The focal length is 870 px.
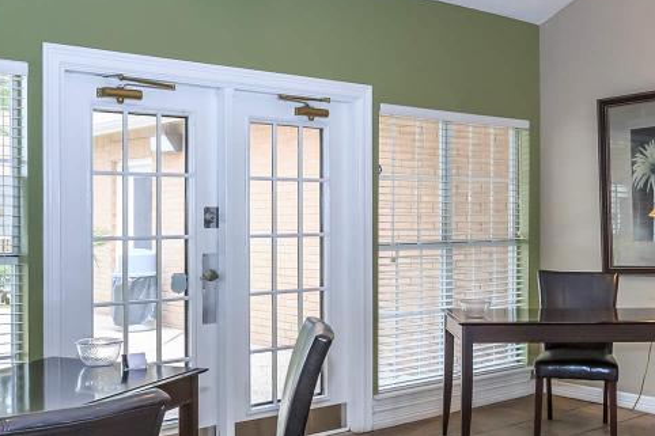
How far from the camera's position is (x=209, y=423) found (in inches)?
182

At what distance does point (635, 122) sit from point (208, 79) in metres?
2.67

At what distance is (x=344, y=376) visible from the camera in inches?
201

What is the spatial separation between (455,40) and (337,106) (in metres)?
1.01

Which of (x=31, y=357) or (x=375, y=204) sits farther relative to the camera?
(x=375, y=204)

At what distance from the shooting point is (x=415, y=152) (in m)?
5.41

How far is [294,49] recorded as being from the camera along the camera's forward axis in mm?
4850

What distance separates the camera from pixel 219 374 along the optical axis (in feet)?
15.2

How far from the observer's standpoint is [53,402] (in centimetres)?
265

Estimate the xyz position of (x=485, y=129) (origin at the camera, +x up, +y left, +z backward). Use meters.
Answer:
(0.59, -1.07, -5.79)

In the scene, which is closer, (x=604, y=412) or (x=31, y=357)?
(x=31, y=357)

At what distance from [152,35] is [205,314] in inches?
54.9

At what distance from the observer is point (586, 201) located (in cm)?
575

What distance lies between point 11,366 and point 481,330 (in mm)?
2151

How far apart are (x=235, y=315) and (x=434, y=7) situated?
7.55 feet

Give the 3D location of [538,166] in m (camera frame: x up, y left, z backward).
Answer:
(0.36, -1.50, -6.06)

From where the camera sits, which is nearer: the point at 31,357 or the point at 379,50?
the point at 31,357

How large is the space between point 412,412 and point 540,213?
174 centimetres

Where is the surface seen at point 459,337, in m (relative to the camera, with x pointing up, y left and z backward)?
(-0.62, -0.69, -4.46)

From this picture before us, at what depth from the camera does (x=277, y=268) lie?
16.0 ft

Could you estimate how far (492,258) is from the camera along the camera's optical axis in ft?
19.3
